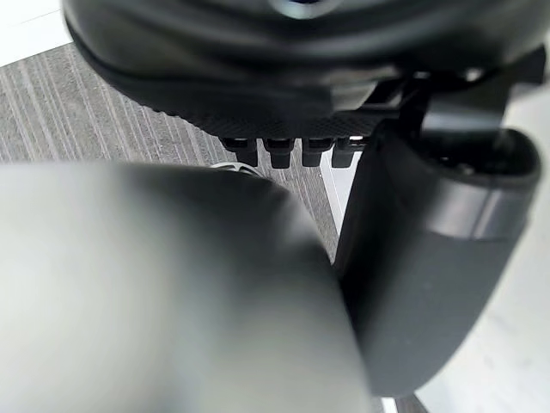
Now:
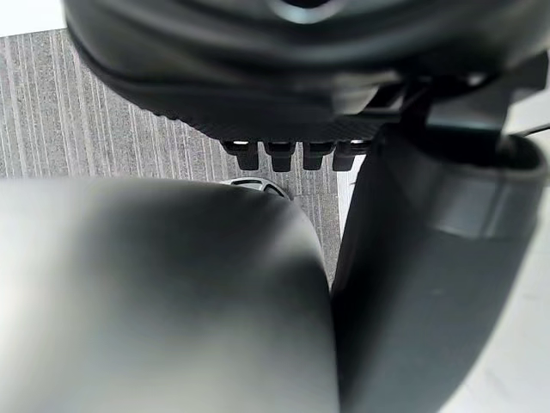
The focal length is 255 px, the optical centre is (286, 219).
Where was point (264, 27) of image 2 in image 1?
on the gripper
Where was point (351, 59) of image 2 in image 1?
on the gripper
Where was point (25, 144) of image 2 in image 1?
hidden
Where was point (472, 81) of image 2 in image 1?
on the gripper
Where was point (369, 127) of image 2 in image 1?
on the gripper
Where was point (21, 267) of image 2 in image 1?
out of view
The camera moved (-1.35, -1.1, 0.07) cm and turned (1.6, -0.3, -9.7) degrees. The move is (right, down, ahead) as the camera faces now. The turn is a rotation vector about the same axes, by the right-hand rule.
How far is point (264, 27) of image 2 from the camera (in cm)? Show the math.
Same point in image 1: it moves with the camera, so can't triangulate
Depth by eye ≈ 4.0 cm
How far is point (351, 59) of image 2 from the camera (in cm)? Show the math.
Same point in image 1: it moves with the camera, so can't triangulate
Depth by eye ≈ 4.1 cm
